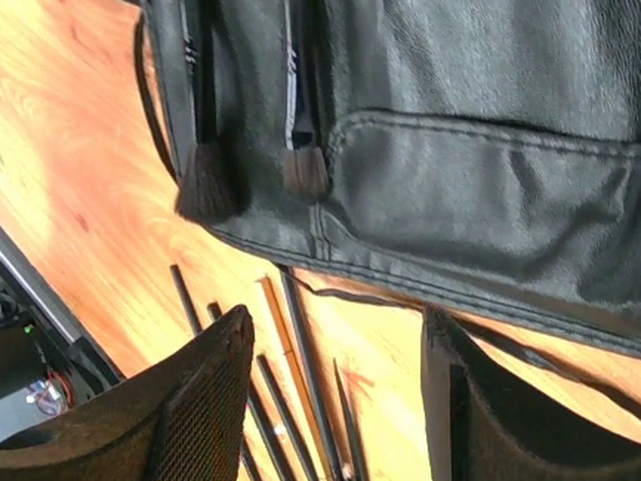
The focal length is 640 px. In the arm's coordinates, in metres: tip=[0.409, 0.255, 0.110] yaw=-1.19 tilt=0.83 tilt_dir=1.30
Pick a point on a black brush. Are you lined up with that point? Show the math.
Black brush: at (206, 204)
Going straight down, the gripper lands at: (514, 224)
Offset right in the image ≈ -0.144 m
Offset up in the image ≈ -0.022 m, ignoring height (the point only appears above the landing spot because of the viewpoint)
Image right, in the arm's axes = (cos(yaw), sin(yaw)) = (cos(-1.19), sin(-1.19)) = (0.372, -0.928)
Image up, in the arm's axes = (-sin(yaw), cos(yaw)) = (0.928, 0.372)
Move = offset right × image right + offset up × image up = -0.144 × (0.372, -0.928) + (-0.022) × (0.928, 0.372) = (-0.074, 0.125) m
Goal = tip + move = (0.409, 0.255) + (-0.074, 0.125) = (0.335, 0.380) m
Distance to move = √((-0.074)² + 0.125²) = 0.145 m
Lined up (within 0.02 m)? 0.145 ≥ 0.02, so no
